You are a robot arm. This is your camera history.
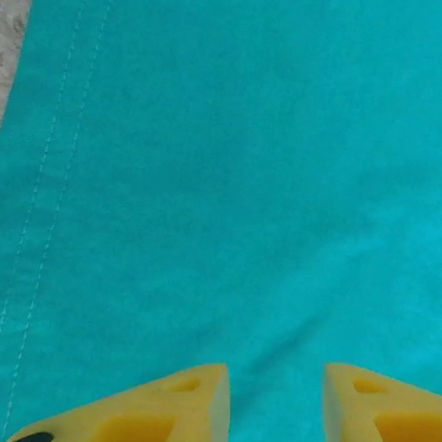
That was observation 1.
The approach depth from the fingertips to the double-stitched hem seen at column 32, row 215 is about 0.041 m.
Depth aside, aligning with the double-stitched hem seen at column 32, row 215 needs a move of 0.064 m left and 0.019 m up.
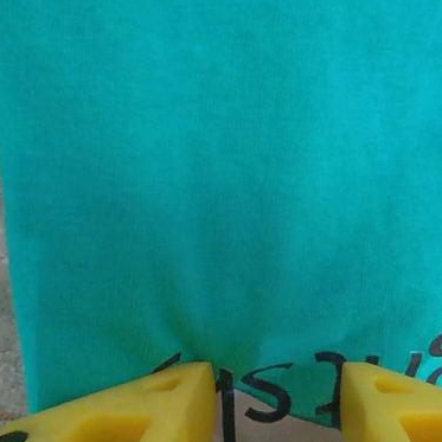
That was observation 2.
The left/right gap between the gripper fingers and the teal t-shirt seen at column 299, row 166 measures 0.005 m right.
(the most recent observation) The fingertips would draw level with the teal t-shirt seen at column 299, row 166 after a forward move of 0.024 m.
